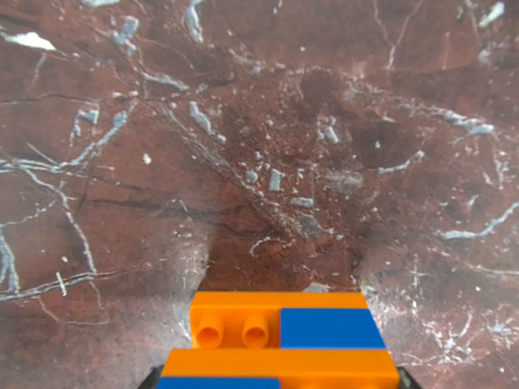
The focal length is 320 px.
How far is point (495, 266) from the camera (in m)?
0.118
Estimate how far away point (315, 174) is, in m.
0.109
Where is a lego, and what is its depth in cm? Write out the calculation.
Location: (313, 329)
Endpoints: (280, 328), (377, 328)
Span in the image = 377 - 280 = 97 px
Physical span ≈ 3.1 cm
Depth = focal length × physical span / span in the image = 320 × 3.1 / 97 = 10.2 cm
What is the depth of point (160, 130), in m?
0.106
